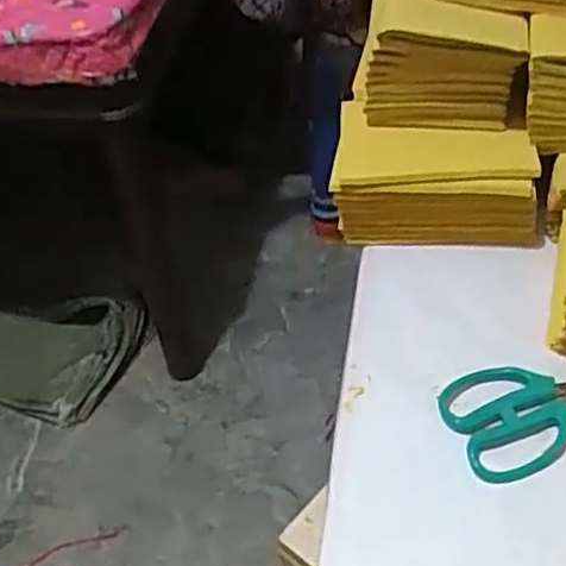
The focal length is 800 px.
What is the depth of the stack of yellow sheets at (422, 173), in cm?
67.9
